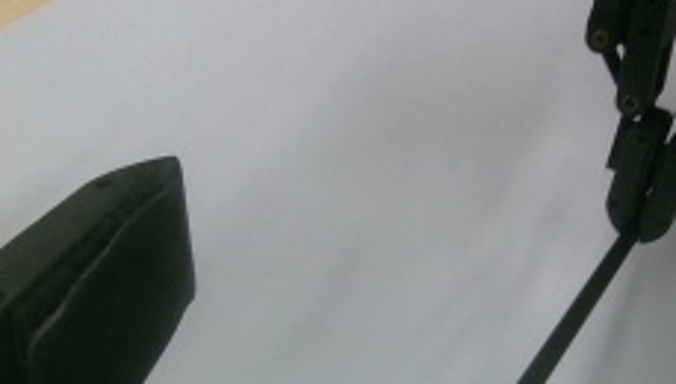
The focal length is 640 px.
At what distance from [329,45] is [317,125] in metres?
0.07

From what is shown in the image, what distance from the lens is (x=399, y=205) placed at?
0.29m

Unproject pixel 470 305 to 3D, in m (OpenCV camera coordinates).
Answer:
(0.054, 0.045, 0.257)

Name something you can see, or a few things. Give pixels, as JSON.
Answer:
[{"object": "stick", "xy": [553, 352]}]

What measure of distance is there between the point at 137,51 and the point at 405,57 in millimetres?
152

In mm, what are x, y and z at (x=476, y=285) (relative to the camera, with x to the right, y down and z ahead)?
(58, 38, 262)

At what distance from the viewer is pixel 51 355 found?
2.63 inches

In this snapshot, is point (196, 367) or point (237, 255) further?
point (237, 255)

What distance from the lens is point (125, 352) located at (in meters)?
0.08

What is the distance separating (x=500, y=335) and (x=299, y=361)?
7.7 cm

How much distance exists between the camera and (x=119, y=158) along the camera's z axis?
1.050 feet

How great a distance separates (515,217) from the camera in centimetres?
28.5

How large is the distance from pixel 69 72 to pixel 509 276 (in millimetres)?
259

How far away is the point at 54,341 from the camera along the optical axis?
6.7cm

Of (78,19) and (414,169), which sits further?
(78,19)

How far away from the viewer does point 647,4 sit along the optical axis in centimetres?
17.0

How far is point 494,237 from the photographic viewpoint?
0.28 m

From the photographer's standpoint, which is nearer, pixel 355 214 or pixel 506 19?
pixel 355 214
